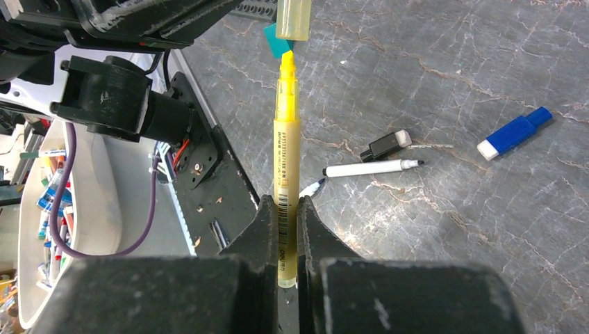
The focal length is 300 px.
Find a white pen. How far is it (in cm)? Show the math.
Location: (387, 166)
Edges: (323, 172), (424, 162)
Size in the image = sqrt((424 - 323)**2 + (172 - 162)**2) = 101 px
Actual size ~ 8.5 cm
Depth = focal length * actual size / size in the image = 300 * 8.5 / 101 = 25.2 cm
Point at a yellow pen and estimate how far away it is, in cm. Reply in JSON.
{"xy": [287, 122], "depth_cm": 11.4}
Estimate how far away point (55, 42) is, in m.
0.151
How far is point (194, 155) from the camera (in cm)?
40.0
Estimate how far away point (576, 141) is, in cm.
17.4
